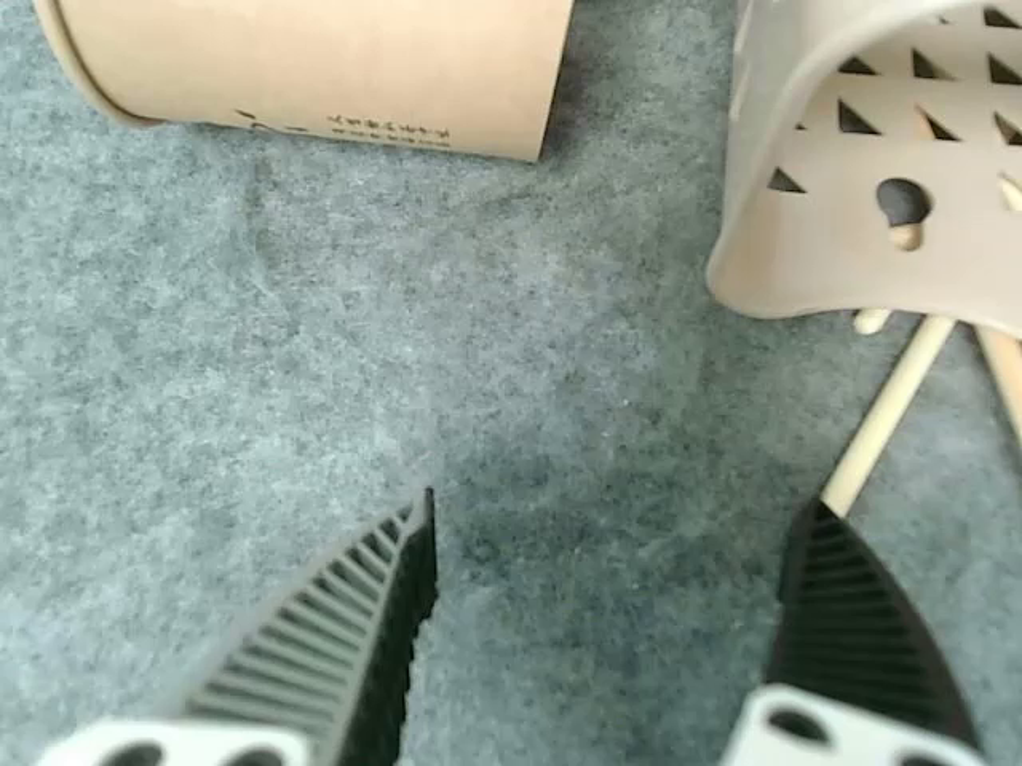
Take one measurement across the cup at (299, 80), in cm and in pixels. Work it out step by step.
Physical span ~ 8.3 cm
Edge pixels: (72, 80), (556, 80)
Apparent span = 556 - 72 = 484 px
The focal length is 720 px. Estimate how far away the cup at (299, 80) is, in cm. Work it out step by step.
Depth = focal length * physical span / apparent span = 720 * 8.3 / 484 = 12.3 cm
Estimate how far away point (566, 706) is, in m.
0.133
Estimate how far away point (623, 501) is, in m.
0.139
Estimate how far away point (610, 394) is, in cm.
14.3
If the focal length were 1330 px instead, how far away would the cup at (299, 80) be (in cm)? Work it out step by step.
Depth = focal length * physical span / apparent span = 1330 * 8.3 / 484 = 22.8 cm
